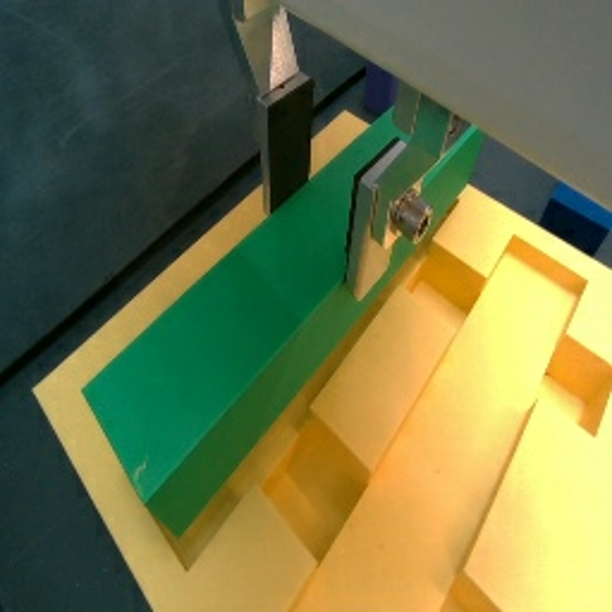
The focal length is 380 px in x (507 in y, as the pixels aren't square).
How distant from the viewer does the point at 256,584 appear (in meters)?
0.129

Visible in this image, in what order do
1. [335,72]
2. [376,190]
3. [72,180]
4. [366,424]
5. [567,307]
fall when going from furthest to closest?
[335,72], [72,180], [567,307], [366,424], [376,190]

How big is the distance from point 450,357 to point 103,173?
0.241 meters

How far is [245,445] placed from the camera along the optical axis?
0.439 feet

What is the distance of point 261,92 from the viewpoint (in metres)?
0.124

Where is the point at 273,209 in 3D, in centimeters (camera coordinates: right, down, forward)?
(-1.0, -3.0, 15.0)

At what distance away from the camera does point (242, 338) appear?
12.3 cm

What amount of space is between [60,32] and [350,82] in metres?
0.263

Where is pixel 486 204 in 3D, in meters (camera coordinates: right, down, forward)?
(0.111, -0.046, 0.220)

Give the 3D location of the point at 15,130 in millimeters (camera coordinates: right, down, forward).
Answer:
(-178, -84, 233)

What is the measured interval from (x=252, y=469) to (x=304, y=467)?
1.08 inches

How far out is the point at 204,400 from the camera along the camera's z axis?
0.113 meters

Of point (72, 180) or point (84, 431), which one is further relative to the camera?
point (72, 180)

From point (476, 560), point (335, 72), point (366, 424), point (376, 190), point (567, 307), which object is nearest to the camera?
point (376, 190)

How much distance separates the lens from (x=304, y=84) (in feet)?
0.430

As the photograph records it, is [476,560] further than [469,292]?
No

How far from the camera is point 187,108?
291 millimetres

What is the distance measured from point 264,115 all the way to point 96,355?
0.386 feet

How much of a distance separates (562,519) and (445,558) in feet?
0.145

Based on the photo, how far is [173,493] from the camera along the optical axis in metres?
0.108

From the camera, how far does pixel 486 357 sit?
0.182 meters

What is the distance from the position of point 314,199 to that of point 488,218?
0.393 ft

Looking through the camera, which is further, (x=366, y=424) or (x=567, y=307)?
(x=567, y=307)
